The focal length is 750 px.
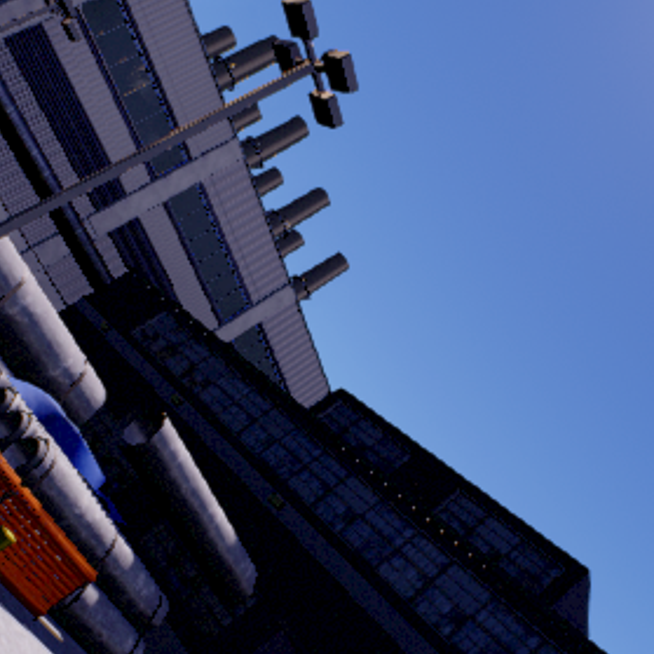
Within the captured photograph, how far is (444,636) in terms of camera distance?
49.2ft

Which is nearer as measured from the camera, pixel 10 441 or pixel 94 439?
pixel 10 441

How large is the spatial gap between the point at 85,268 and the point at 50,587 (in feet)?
66.6

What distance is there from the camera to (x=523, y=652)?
14258 millimetres

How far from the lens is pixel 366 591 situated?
16165 mm

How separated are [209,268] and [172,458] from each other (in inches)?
887

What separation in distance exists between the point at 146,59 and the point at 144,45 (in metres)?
0.51

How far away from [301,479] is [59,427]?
6161 mm

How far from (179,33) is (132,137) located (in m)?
4.47

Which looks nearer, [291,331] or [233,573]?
[233,573]

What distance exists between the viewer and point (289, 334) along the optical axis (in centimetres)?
4027

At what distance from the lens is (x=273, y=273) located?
125 feet

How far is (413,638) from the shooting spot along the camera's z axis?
590 inches

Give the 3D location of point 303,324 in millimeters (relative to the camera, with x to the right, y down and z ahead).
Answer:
(-1177, 34, 40595)

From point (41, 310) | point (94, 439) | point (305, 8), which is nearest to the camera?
point (305, 8)

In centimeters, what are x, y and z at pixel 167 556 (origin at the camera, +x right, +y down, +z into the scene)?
(-400, 586, 1871)

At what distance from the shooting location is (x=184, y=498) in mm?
14914

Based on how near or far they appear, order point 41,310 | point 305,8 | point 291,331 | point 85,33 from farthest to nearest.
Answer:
1. point 291,331
2. point 85,33
3. point 41,310
4. point 305,8

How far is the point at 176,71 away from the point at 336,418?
1623 centimetres

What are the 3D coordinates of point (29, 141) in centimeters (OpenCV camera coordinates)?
(-1068, -654, 2820)

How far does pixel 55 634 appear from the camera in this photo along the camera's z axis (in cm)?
1377

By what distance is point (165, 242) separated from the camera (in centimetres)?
3427

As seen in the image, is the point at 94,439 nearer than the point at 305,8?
No
